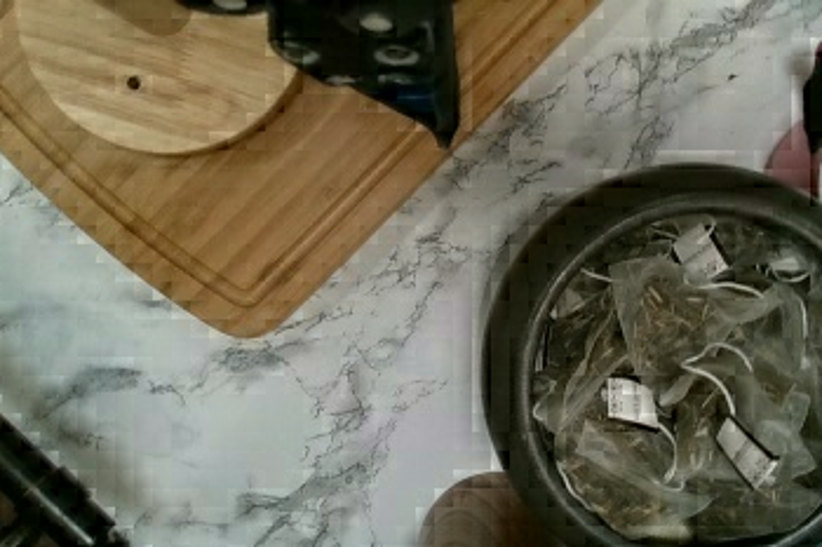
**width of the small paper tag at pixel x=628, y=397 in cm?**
1.8 cm

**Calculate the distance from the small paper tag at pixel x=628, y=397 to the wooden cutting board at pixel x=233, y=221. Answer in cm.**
23.4 cm

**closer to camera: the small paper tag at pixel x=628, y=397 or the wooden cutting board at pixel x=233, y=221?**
the small paper tag

